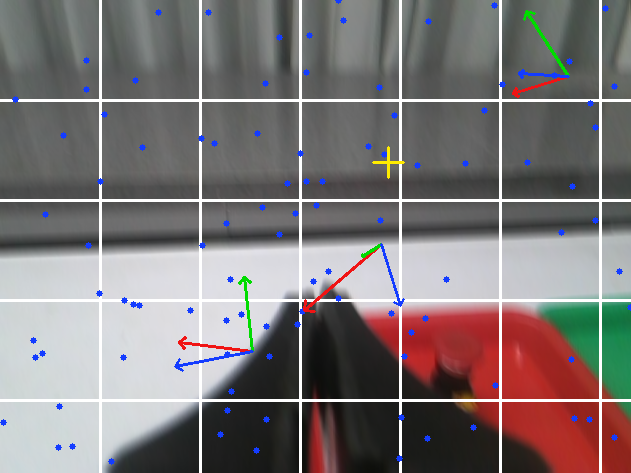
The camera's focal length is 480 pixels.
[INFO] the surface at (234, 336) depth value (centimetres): 48.7
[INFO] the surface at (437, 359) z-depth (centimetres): 37.7
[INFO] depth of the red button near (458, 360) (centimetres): 36.4
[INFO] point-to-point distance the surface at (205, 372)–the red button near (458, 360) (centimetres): 22.6
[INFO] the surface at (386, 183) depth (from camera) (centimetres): 60.8
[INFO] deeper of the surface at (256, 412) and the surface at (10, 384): surface at (10, 384)
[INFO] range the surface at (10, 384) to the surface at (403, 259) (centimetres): 43.6
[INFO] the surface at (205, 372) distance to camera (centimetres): 44.6
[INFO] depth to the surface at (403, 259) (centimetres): 62.4
